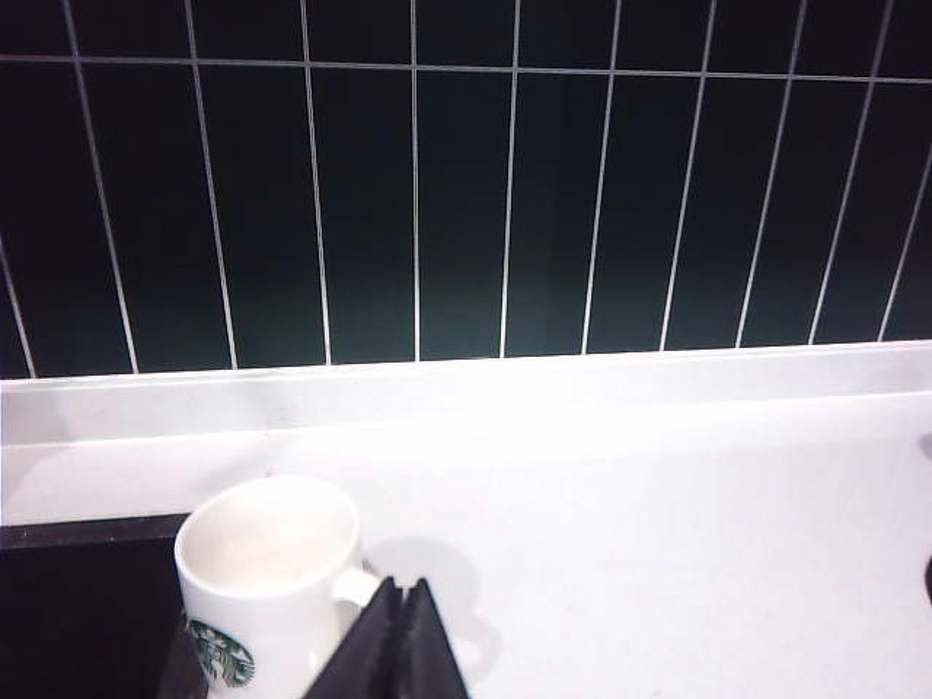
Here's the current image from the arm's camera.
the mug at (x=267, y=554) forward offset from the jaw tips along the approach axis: 7.2 in
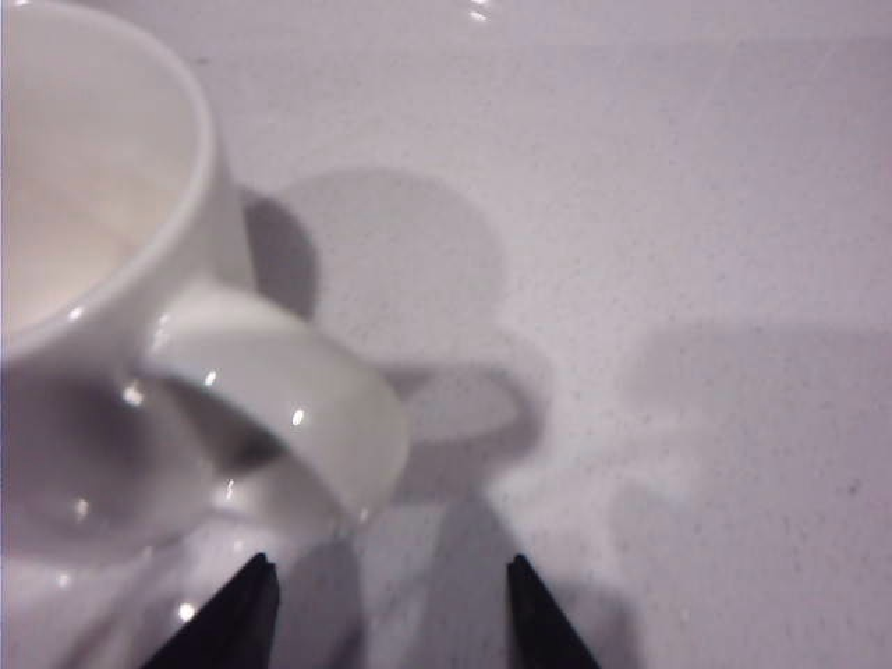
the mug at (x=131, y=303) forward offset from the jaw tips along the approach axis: 0.5 in
